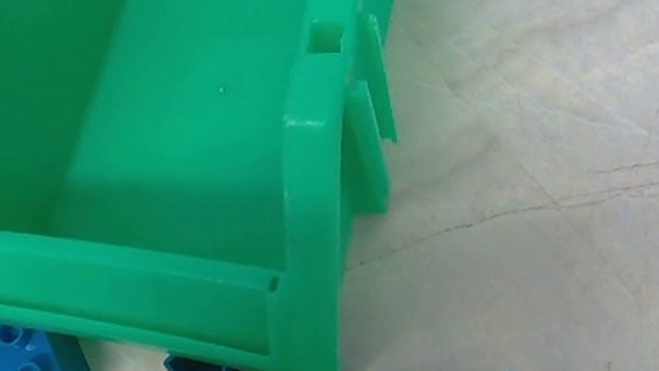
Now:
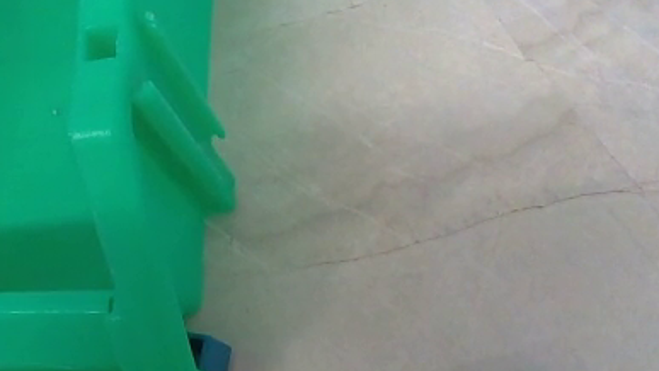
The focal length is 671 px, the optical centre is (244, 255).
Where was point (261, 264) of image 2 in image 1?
hidden
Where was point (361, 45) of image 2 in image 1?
hidden
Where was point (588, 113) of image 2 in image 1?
[509, 139]
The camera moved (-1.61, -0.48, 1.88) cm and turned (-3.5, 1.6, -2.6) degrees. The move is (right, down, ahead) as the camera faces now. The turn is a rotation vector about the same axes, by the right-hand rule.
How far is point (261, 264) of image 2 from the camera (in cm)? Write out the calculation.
In image 1: hidden, so can't triangulate
Estimated depth ≈ 18.1 cm
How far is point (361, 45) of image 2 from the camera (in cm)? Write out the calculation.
In image 1: hidden, so can't triangulate
Estimated depth ≈ 19.1 cm
